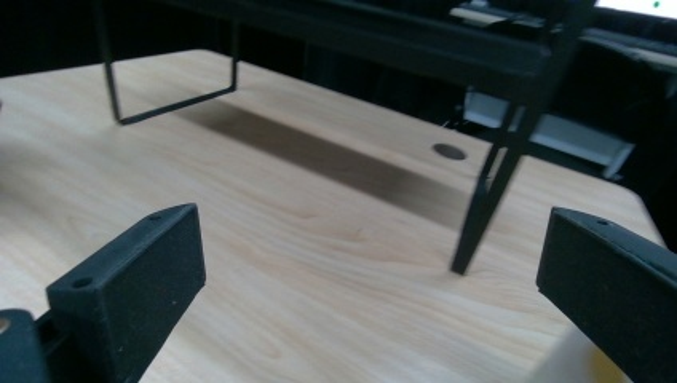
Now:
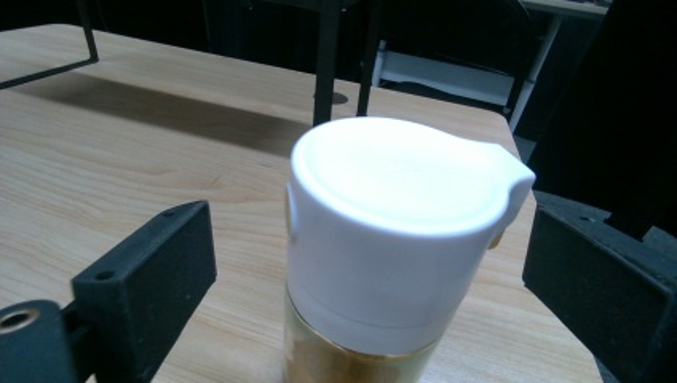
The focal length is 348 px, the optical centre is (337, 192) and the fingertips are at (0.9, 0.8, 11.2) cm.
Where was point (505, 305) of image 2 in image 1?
out of view
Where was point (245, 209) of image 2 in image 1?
[391, 270]
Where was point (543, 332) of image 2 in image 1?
out of view
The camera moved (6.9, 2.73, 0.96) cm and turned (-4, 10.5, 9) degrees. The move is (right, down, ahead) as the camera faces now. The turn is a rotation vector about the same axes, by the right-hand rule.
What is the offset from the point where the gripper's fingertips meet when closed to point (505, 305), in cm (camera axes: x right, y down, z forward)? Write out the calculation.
In image 1: out of view, so can't triangulate
Depth by eye ≈ 27.2 cm
Right of the camera ≈ 13.3 cm
Down from the camera ≈ 8.9 cm
From the fingertips = (right, down, depth) − fingertips = (13.3, 8.9, 27.2) − (0.9, 0.8, 11.2) = (12.4, 8.1, 16.0) cm
Between the fingers? no
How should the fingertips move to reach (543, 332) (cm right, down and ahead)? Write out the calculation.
In image 1: out of view, so can't triangulate
Depth by eye ≈ 25.5 cm
Right of the camera ≈ 15.3 cm
Down from the camera ≈ 10.4 cm
From the fingertips = (right, down, depth) − fingertips = (15.3, 10.4, 25.5) − (0.9, 0.8, 11.2) = (14.4, 9.6, 14.3) cm
Between the fingers? no
